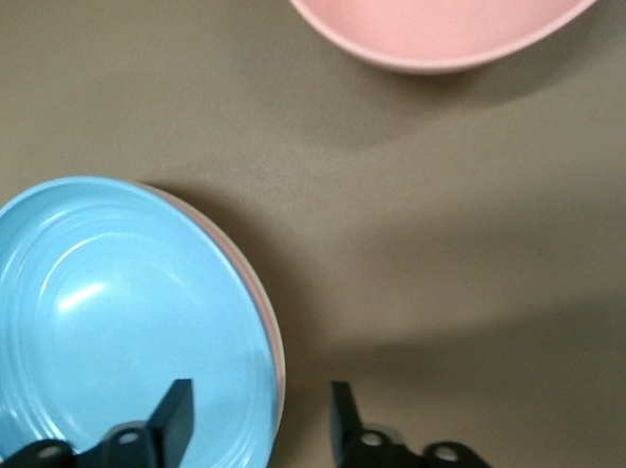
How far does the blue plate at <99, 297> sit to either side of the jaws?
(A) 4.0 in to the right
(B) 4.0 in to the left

(B)

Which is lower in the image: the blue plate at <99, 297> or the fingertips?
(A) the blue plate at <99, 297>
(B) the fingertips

(B)

